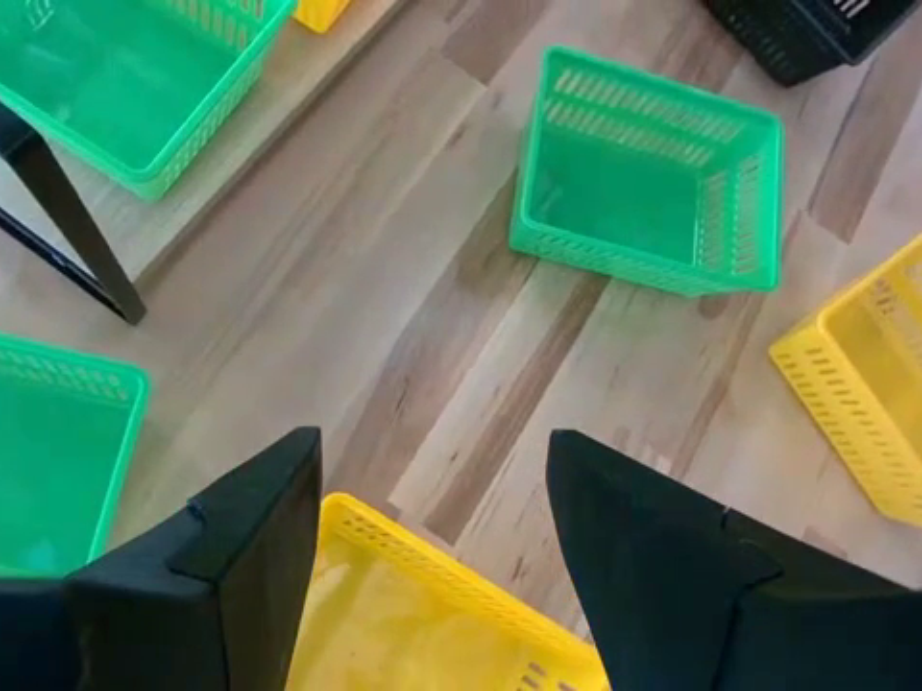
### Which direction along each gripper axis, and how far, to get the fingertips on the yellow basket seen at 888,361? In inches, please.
You'd move 12.6 inches right, 3.6 inches down and 11.3 inches forward.

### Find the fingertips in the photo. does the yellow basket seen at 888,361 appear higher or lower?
The yellow basket seen at 888,361 is higher in the photo.

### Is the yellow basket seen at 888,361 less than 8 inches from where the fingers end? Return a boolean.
false

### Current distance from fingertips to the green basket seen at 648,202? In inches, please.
I estimate 13.6 inches.

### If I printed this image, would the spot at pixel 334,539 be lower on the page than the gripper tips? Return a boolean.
True.

